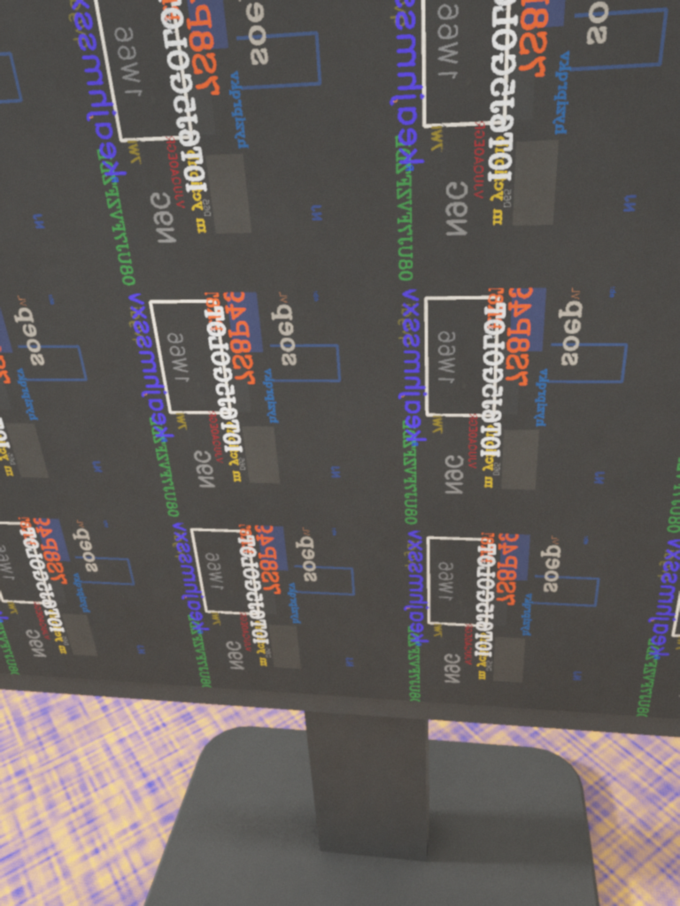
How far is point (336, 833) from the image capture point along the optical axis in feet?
1.31

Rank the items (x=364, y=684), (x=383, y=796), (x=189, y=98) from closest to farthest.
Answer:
(x=189, y=98) < (x=364, y=684) < (x=383, y=796)

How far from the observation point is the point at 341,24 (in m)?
0.22

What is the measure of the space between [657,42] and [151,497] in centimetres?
22.0

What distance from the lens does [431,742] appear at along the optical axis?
0.47 metres

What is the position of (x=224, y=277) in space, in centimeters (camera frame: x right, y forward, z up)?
(-3.7, 25.6, 5.7)

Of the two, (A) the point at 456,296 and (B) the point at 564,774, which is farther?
(B) the point at 564,774

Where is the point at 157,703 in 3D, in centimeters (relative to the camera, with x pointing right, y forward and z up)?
(-12.0, 51.9, -16.4)

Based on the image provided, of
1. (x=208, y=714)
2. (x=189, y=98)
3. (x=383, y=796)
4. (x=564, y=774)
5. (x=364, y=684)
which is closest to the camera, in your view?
(x=189, y=98)

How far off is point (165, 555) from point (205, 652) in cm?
5.1

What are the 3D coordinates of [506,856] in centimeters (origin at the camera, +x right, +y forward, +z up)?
(8.4, 40.0, -20.4)

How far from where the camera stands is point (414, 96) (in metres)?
0.22

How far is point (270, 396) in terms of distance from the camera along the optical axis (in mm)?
274

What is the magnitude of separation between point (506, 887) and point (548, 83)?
1.170 feet

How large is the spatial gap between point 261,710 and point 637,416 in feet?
1.12

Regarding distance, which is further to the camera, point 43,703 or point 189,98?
point 43,703

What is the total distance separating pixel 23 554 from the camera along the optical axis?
1.070 feet

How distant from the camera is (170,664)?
345 mm

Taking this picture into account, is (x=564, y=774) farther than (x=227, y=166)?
Yes

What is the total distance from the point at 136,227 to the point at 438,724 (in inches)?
14.18

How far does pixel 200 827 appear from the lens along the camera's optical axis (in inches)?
16.73

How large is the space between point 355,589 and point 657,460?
0.12 meters

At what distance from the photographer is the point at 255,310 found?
259 millimetres
